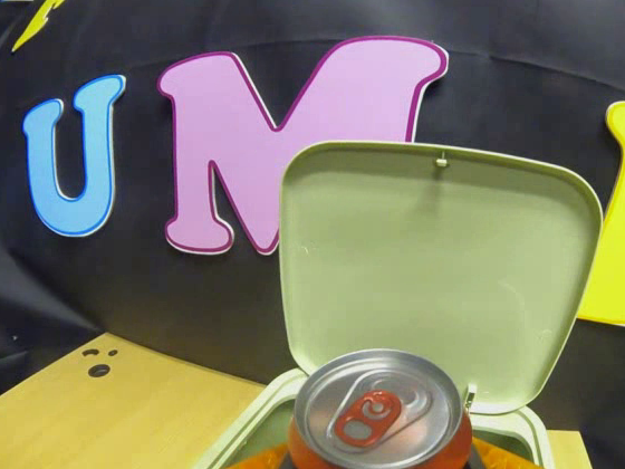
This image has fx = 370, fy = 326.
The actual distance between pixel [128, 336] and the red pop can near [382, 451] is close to 824 millimeters.
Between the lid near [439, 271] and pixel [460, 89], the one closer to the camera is the lid near [439, 271].
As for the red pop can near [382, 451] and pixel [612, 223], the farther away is pixel [612, 223].
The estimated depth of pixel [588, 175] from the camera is 278 millimeters.
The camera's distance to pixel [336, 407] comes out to 98 millimeters.
